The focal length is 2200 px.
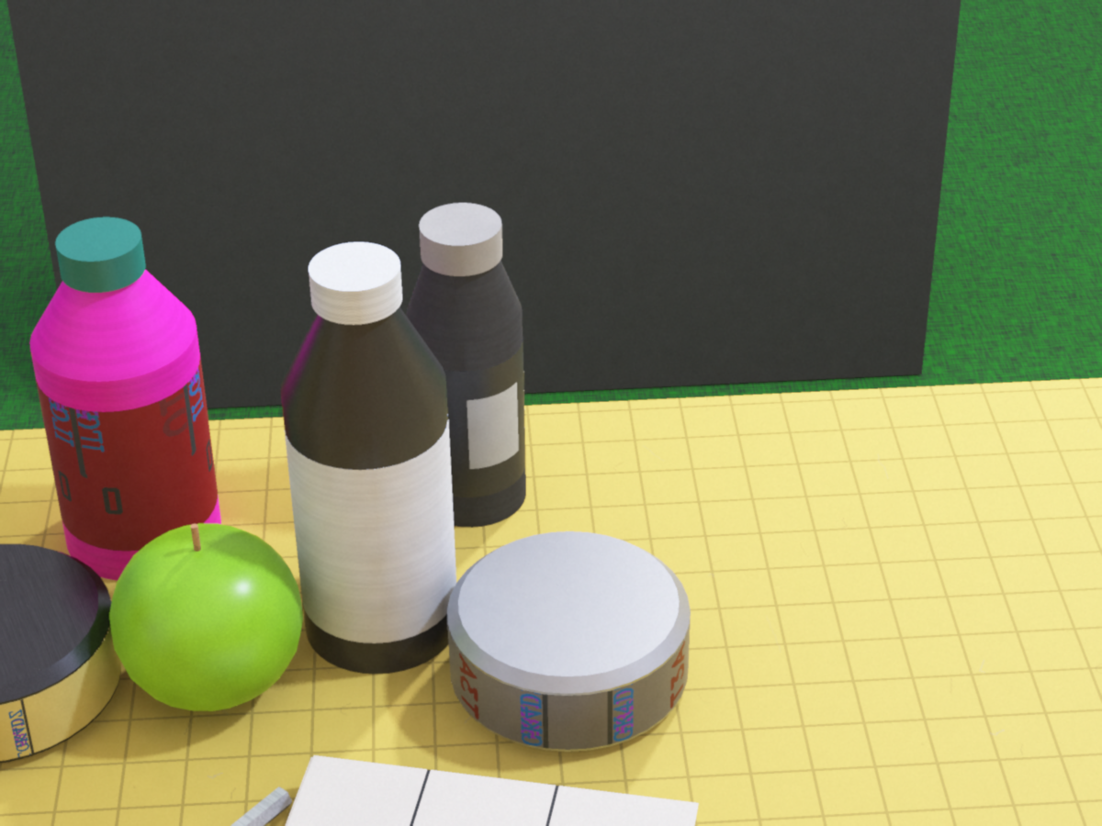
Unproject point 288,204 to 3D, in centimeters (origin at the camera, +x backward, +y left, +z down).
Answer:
(-211.9, 25.2, -20.1)

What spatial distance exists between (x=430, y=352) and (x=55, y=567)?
160 mm

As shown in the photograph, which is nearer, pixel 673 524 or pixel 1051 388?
pixel 673 524

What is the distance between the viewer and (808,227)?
2.172m

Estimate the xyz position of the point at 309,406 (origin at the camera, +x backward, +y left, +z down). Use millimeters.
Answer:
(-731, 80, -2)

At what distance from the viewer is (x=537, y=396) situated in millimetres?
2269

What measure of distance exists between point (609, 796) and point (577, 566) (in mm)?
95

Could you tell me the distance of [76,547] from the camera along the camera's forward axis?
83.6 centimetres

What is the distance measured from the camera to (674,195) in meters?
2.141

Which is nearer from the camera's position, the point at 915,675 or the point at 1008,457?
the point at 915,675

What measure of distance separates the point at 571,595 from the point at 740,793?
0.091m

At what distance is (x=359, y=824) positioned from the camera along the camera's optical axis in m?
0.712

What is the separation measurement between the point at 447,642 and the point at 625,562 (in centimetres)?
7.3

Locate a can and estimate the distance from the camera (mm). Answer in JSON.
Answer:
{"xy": [568, 641], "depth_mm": 751}

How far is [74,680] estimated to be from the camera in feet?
2.462

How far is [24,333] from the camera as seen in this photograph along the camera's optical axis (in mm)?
2377

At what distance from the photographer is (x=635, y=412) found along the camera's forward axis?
3.010 ft

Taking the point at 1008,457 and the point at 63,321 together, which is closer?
the point at 63,321
